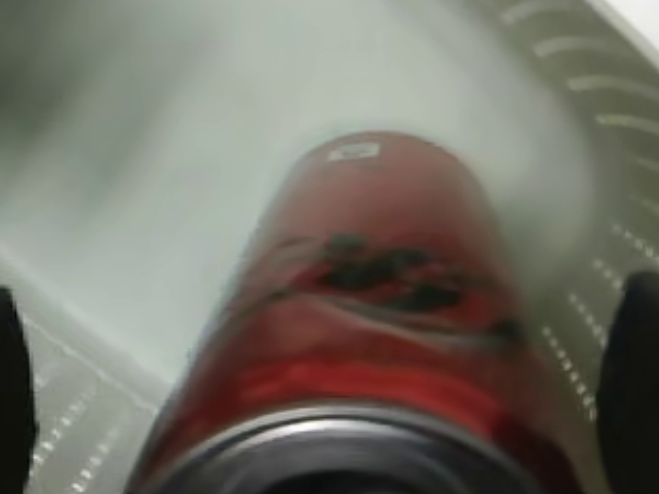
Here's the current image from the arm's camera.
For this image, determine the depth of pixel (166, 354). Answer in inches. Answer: 10.7 inches.
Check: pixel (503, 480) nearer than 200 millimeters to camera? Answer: Yes.
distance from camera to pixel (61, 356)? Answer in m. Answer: 0.273 meters.
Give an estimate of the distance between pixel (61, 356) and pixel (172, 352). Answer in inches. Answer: 1.2 inches.
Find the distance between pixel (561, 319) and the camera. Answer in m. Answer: 0.260 meters.
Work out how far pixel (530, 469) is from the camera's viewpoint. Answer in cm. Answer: 10.0 centimeters.
